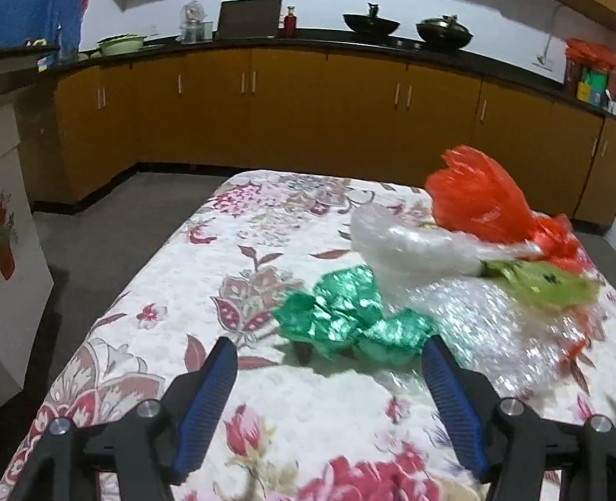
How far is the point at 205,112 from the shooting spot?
1603 millimetres

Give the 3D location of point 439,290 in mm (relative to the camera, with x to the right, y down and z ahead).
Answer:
(91, 28, 216)

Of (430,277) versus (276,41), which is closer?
(430,277)

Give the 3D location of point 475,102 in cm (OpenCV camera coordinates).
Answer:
(79.5, -72.6, 134.2)

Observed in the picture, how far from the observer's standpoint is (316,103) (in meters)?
1.50

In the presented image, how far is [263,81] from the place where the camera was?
58.26 inches

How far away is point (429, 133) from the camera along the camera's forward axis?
147.9 cm

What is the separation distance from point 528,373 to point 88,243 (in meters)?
1.52

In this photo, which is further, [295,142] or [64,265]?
[295,142]

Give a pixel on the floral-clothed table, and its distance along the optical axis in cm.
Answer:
(247,243), 33.8 cm

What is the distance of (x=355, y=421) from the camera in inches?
7.03

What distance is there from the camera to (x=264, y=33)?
1752mm

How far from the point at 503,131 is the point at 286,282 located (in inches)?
63.17

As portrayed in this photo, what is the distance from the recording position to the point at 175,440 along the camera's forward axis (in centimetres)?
6.6

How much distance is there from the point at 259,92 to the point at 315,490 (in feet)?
5.47

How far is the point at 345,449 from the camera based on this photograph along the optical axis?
16.2 cm

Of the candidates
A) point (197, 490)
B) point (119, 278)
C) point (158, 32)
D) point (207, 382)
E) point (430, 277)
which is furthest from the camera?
point (158, 32)

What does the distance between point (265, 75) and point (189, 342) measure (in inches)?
61.07

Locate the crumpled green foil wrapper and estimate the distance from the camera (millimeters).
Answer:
[352,321], 206 millimeters
